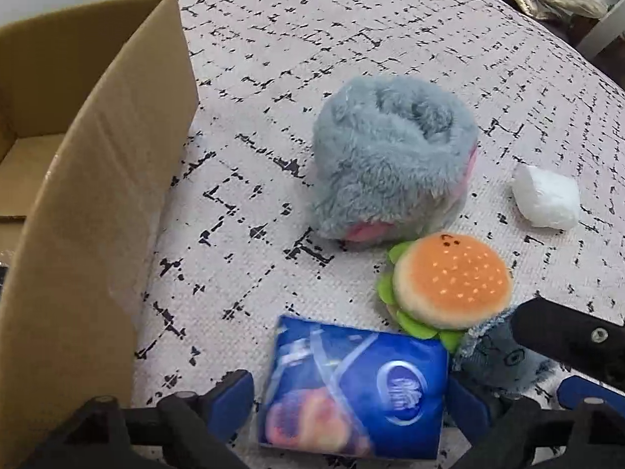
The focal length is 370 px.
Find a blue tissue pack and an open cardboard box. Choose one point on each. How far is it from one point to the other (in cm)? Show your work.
Blue tissue pack: at (354, 388), depth ~ 13.5 cm
Open cardboard box: at (85, 216), depth ~ 9.0 cm
Difference across the image ~ 10.1 cm
Depth difference = 13.5 - 9.0 = 4.5 cm
Straight-line distance = sqrt(difference across the image**2 + depth difference**2) = sqrt(10.1**2 + 4.5**2) = 11.1 cm
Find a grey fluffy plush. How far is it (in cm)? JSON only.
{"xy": [394, 156], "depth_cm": 14.8}
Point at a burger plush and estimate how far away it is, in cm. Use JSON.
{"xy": [451, 283], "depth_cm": 15.4}
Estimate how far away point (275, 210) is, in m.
0.195
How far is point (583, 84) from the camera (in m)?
0.369
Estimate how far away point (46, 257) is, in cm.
7.2
